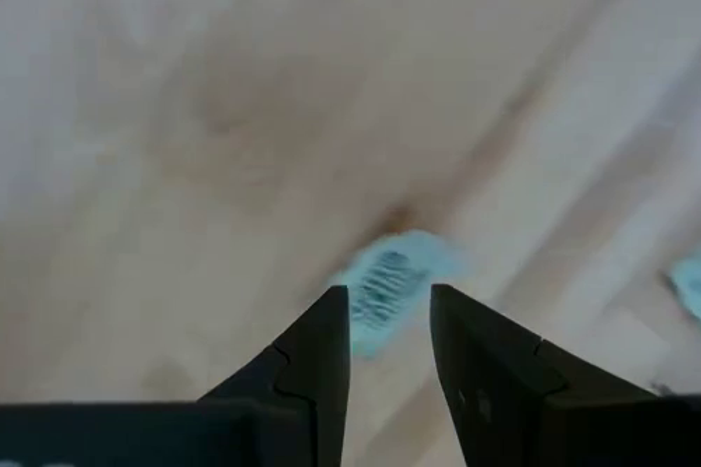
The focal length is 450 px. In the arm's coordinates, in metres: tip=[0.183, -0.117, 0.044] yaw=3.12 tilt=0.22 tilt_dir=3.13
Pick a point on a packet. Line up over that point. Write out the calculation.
Packet: pixel (386, 284)
Going straight down, the gripper lands at: (344, 229)
Gap right in the image ≈ 0.015 m
Gap up in the image ≈ -0.021 m
Image right, in the arm's axes = (cos(yaw), sin(yaw)) = (cos(3.12), sin(3.12)) = (-1.000, 0.022)
Image up, in the arm's axes = (-sin(yaw), cos(yaw)) = (-0.022, -1.000)
Move = gap right * image right + gap up * image up = 0.015 * (-1.000, 0.022) + (-0.021) * (-0.022, -1.000) = (-0.015, 0.021) m
New position = tip + move = (0.183, -0.117) + (-0.015, 0.021) = (0.168, -0.096) m
Distance to move = sqrt((-0.015)^2 + 0.021^2) = 0.026 m
Already lined up (within 0.02 m)? 0.026 >= 0.02, so no
